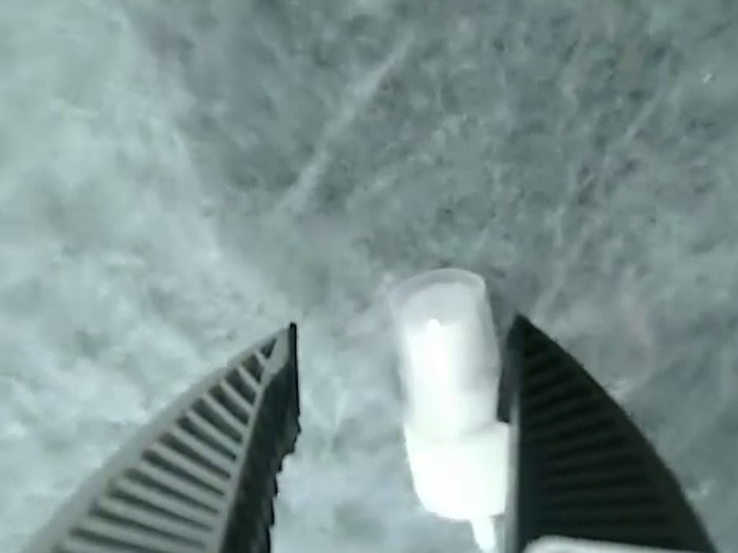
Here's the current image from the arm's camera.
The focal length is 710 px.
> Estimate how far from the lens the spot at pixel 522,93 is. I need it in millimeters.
around 115 millimeters
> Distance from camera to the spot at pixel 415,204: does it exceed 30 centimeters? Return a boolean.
false
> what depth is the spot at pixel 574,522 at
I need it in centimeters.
around 8.4 centimeters
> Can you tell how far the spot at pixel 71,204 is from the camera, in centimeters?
around 12.3 centimeters
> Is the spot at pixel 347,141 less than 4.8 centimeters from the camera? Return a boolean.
false
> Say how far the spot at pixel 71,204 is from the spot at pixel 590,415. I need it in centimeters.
around 9.2 centimeters
